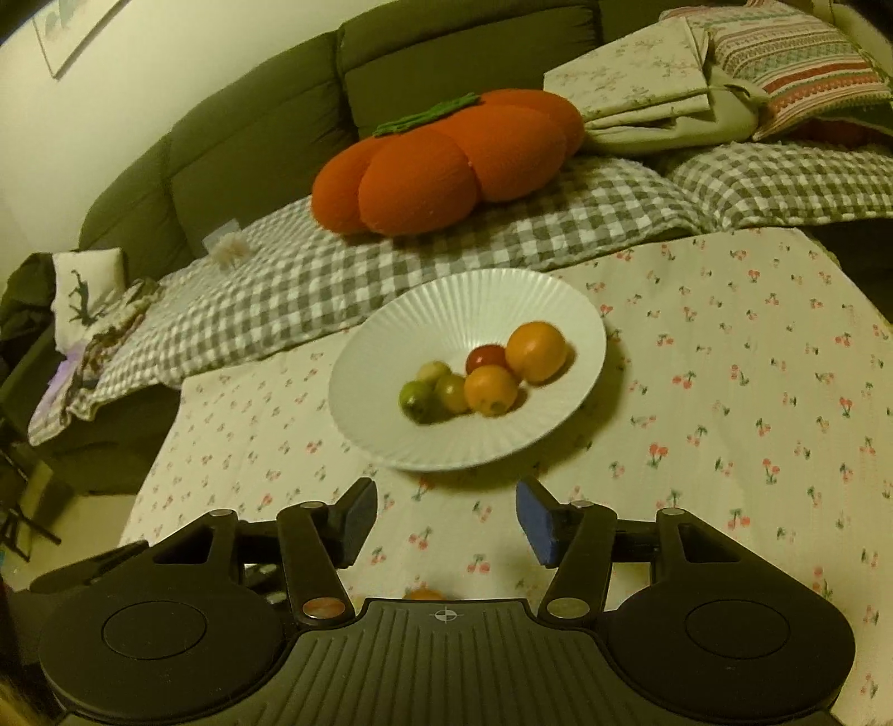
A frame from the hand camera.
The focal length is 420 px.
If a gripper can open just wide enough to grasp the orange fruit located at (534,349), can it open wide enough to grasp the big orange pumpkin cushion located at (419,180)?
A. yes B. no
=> B
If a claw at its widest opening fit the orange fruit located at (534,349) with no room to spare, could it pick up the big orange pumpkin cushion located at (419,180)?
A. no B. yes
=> A
